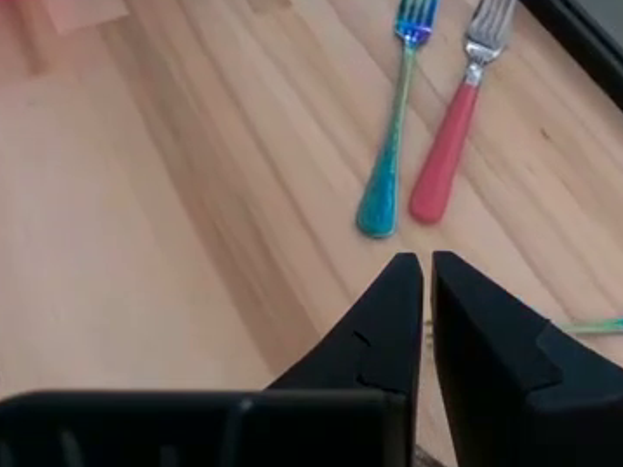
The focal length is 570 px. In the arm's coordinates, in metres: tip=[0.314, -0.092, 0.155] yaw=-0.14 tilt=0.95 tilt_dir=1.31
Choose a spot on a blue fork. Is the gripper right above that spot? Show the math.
Blue fork: at (397, 128)
Where the gripper would land: (340, 422)
Error right in the picture ≈ 0.026 m
Error up in the picture ≈ 0.158 m
Picture right, in the arm's axes = (cos(yaw), sin(yaw)) = (cos(-0.14), sin(-0.14)) = (0.990, -0.140)
Picture up, in the arm's axes = (-sin(yaw), cos(yaw)) = (0.140, 0.990)
Move = error right × picture right + error up × picture up = 0.026 × (0.990, -0.140) + 0.158 × (0.140, 0.990) = (0.048, 0.153) m
Target = tip + move = (0.314, -0.092) + (0.048, 0.153) = (0.362, 0.061) m
Distance to move = √(0.048² + 0.153²) = 0.160 m
Lined up (within 0.02 m)? 0.160 ≥ 0.02, so no
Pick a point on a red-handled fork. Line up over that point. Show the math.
Red-handled fork: at (451, 121)
Where the gripper would land: (340, 422)
Error right in the picture ≈ 0.058 m
Error up in the picture ≈ 0.166 m
Picture right, in the arm's axes = (cos(yaw), sin(yaw)) = (cos(-0.14), sin(-0.14)) = (0.990, -0.140)
Picture up, in the arm's axes = (-sin(yaw), cos(yaw)) = (0.140, 0.990)
Move = error right × picture right + error up × picture up = 0.058 × (0.990, -0.140) + 0.166 × (0.140, 0.990) = (0.081, 0.156) m
Target = tip + move = (0.314, -0.092) + (0.081, 0.156) = (0.395, 0.064) m
Distance to move = √(0.081² + 0.156²) = 0.176 m
Lined up to begin with (within 0.02 m)? 0.176 ≥ 0.02, so no
